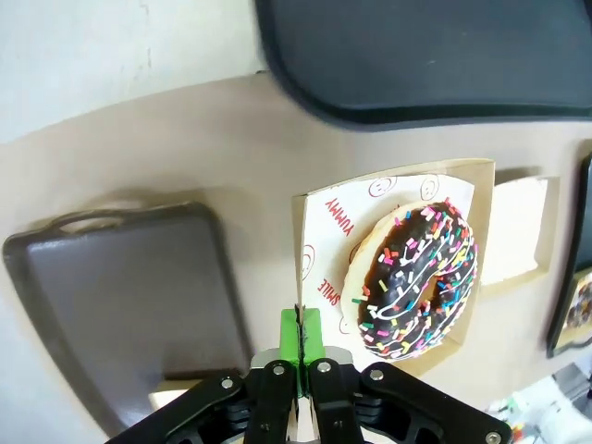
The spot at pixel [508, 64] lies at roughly 29.7cm from the camera.
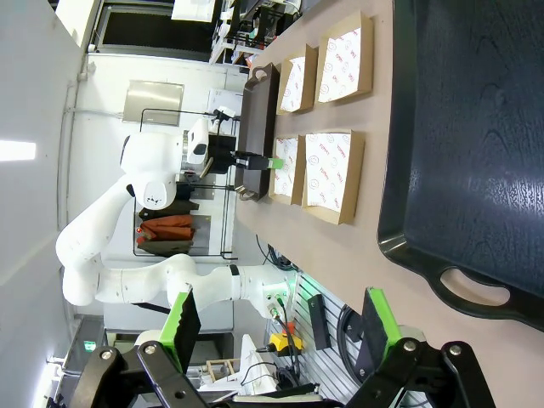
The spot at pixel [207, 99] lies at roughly 418.0cm from the camera.
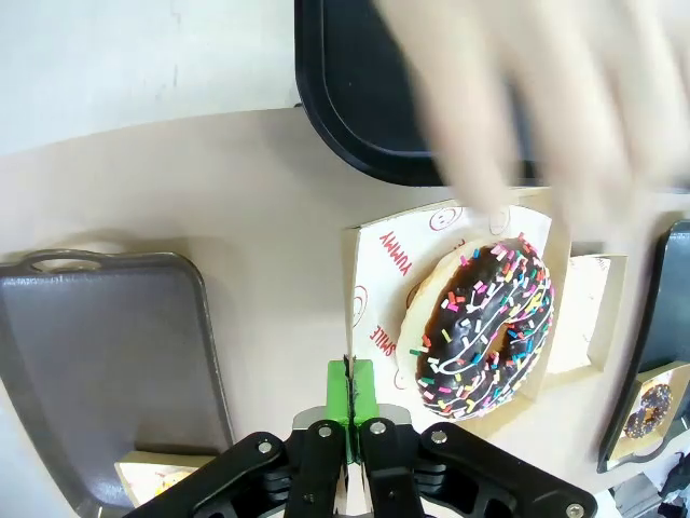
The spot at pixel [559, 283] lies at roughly 19.0cm from the camera.
